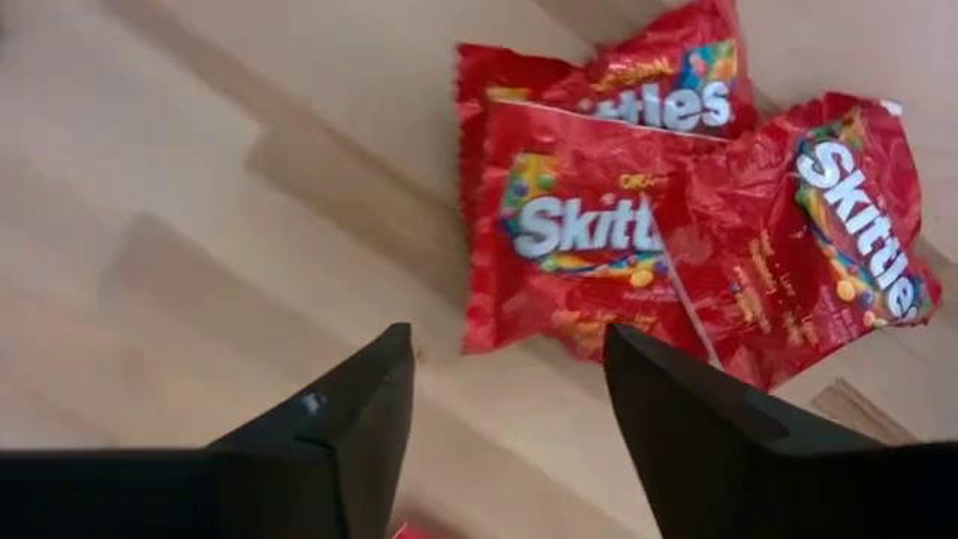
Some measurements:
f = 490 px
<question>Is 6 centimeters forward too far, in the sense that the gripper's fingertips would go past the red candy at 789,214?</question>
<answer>yes</answer>
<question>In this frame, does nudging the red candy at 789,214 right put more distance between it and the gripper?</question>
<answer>yes</answer>
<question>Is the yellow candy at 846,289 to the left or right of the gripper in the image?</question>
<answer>right</answer>
